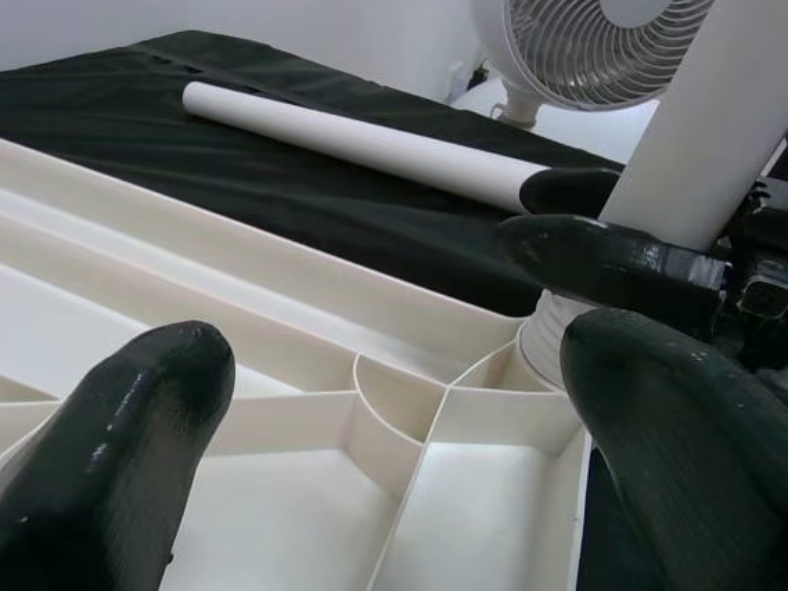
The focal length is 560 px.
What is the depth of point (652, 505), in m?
0.08
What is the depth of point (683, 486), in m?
0.07
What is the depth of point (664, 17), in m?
0.56
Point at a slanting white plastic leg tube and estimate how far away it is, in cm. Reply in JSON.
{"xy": [478, 175], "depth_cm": 37.7}
